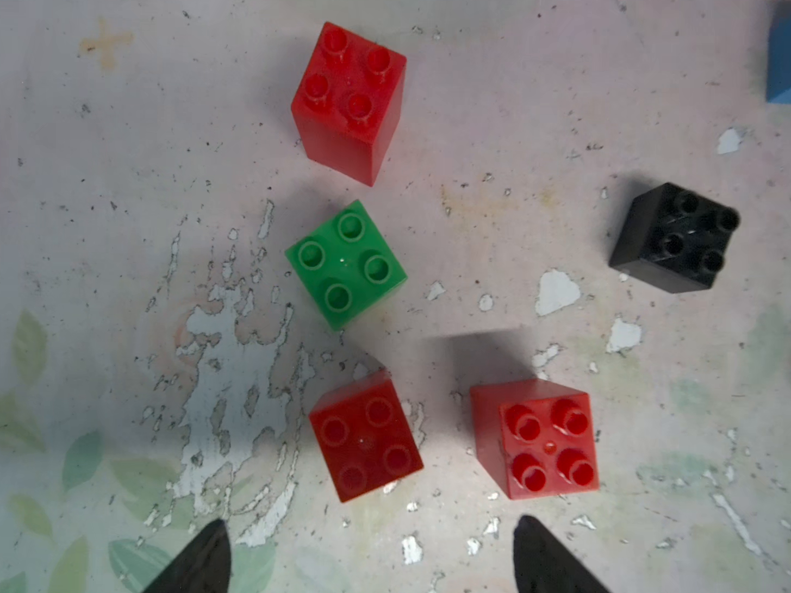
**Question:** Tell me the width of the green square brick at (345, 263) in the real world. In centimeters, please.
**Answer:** ~3 centimeters

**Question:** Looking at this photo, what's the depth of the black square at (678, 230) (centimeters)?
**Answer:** ~14 centimeters

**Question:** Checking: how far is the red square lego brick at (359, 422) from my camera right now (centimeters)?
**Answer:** ~13 centimeters

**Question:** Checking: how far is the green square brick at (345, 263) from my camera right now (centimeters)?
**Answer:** ~13 centimeters

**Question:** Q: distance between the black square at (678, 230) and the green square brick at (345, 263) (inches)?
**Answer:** ~5 inches

